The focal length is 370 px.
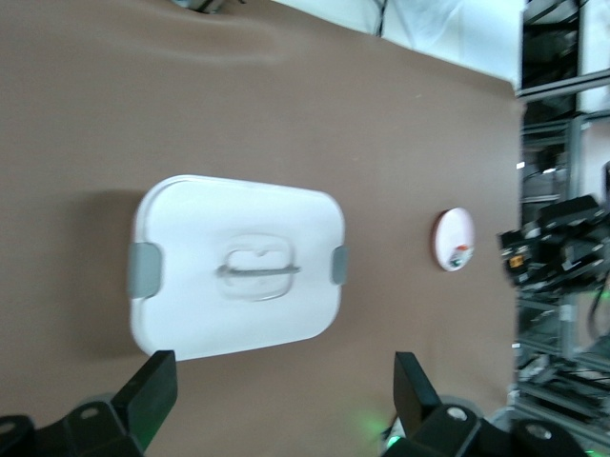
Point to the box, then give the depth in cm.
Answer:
[192, 219], 46.3 cm

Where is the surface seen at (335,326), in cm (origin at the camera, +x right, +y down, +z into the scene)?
(6.3, 21.1, 83.3)

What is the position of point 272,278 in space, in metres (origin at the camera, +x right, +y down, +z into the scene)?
(-0.053, 0.067, 0.543)

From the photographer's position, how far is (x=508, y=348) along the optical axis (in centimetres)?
137.0

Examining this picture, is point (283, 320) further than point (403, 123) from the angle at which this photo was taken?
No

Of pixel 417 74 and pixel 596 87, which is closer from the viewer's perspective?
pixel 417 74

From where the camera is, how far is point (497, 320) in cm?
129.7

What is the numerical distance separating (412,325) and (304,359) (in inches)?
14.36

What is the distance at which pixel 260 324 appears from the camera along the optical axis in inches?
21.05

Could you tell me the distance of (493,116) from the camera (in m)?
1.192

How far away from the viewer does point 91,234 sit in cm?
53.2

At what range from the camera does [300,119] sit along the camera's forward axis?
29.09 inches

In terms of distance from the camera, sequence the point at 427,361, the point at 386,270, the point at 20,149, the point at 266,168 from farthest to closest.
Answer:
1. the point at 427,361
2. the point at 386,270
3. the point at 266,168
4. the point at 20,149

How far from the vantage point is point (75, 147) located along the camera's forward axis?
0.514m

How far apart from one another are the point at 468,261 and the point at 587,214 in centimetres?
72.2

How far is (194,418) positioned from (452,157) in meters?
0.923

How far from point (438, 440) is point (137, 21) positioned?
656mm

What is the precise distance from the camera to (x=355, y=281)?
86.2 centimetres
